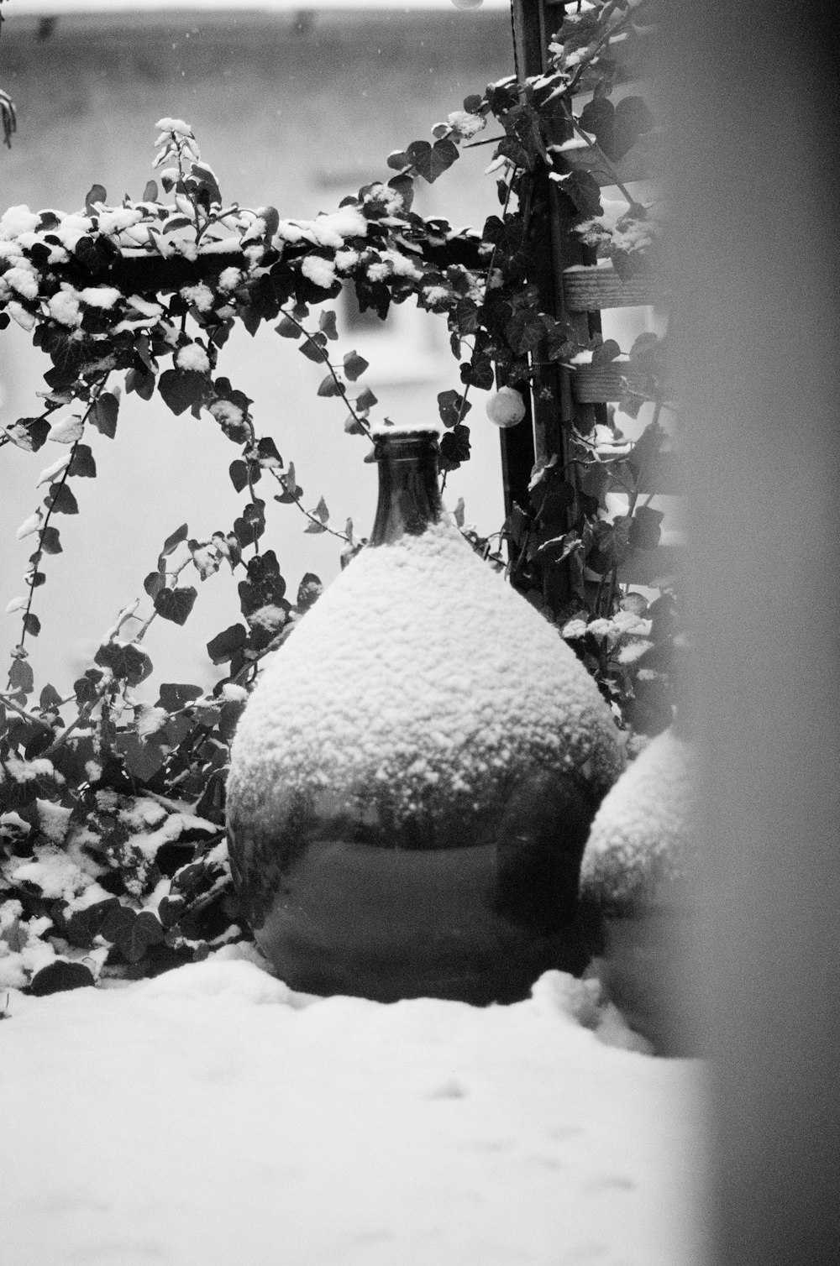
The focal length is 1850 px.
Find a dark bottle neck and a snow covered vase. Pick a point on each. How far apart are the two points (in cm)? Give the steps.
Dark bottle neck: at (406, 485), depth ≈ 165.9 cm
Snow covered vase: at (420, 769), depth ≈ 154.6 cm
Offset in the image plane ≈ 24.6 cm
Depth offset = 165.9 - 154.6 = 11.3 cm
Distance = √(offset in the image plane² + depth offset²) = √(24.6² + 11.3²) = 27.1 cm
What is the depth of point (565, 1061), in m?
1.42
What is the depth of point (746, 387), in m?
0.88
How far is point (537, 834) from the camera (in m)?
1.55
